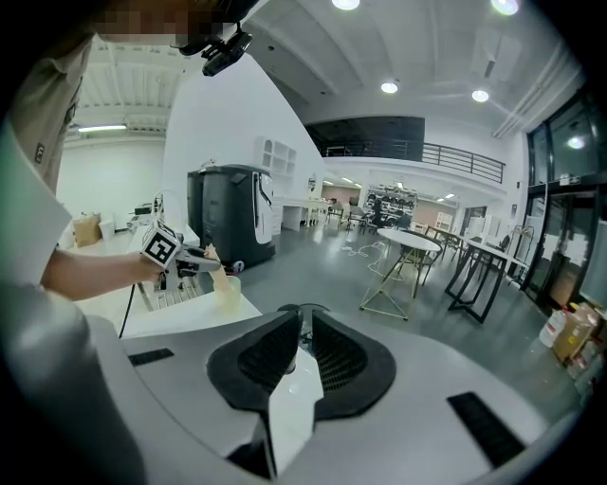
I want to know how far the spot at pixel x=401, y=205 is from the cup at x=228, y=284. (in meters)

6.080 m

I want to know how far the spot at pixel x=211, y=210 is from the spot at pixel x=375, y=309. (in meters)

1.773 m

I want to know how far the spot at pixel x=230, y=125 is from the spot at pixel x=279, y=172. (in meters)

1.336 m

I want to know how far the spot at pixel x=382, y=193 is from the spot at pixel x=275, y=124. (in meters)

4.563 m

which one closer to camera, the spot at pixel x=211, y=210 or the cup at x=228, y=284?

the cup at x=228, y=284

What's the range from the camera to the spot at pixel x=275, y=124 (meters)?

2.546 m

